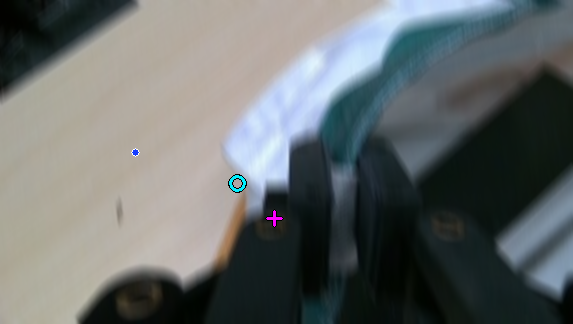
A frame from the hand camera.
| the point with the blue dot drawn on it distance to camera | 33.0 cm. |
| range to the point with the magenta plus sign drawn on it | 7.9 cm. |
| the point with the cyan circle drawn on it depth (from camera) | 29.0 cm. |
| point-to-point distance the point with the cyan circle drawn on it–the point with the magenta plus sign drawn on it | 21.4 cm. |
